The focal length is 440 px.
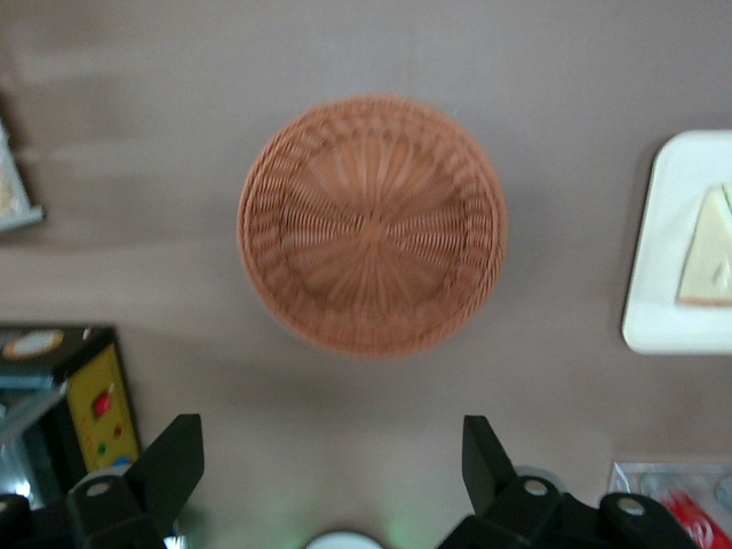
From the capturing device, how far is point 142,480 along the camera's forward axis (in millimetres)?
112

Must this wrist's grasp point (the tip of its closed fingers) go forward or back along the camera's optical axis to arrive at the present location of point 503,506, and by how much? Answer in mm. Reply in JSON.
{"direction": "back", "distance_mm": 65}

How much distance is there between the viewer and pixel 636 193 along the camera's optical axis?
51.0 cm

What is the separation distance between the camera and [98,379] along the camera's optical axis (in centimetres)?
55.8

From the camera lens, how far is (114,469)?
1.927 ft

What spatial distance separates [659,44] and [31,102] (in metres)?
0.691

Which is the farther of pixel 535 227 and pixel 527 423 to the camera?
pixel 527 423

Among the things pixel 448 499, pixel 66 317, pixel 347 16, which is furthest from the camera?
pixel 448 499

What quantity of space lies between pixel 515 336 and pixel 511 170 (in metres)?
0.213

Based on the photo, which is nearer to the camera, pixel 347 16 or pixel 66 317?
pixel 347 16

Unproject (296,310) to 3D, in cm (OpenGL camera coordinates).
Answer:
(-8.7, -3.6, -53.5)

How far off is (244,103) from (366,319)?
0.290m

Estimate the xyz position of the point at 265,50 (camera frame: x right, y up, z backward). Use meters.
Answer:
(-0.112, 0.248, -0.477)

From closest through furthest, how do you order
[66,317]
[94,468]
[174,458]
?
[174,458]
[94,468]
[66,317]

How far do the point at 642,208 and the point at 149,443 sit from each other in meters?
0.744

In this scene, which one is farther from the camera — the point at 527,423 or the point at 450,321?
the point at 527,423

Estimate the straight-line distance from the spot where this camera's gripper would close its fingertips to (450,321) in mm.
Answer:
370

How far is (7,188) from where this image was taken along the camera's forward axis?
510 millimetres

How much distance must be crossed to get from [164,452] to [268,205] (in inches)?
15.96

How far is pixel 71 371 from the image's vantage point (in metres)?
0.508

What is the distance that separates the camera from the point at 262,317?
585mm

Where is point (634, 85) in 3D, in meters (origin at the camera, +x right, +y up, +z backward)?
(0.284, 0.209, -0.472)

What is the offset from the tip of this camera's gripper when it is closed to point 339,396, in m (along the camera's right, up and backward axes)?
(-0.030, -0.110, -0.458)

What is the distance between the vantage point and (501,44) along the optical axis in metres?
0.465

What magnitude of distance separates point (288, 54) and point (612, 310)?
0.493 m

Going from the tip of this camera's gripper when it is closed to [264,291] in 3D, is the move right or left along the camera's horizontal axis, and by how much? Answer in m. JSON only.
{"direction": "left", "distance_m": 0.109}

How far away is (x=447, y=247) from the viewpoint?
527 mm
